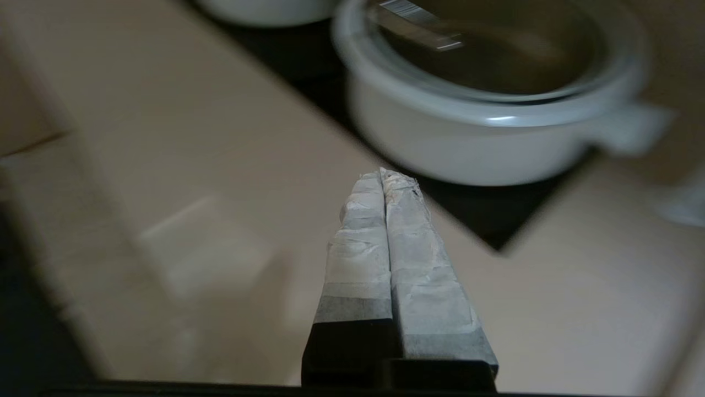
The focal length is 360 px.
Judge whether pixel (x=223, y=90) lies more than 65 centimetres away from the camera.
No.

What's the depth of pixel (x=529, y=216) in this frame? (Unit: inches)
I'd say 15.3 inches.

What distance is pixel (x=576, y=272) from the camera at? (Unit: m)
Maybe 0.351 metres.

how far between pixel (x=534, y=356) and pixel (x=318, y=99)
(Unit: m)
~0.392 metres

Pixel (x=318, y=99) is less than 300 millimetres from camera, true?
No.

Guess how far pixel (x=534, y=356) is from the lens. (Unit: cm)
I'd say 31.1 centimetres.

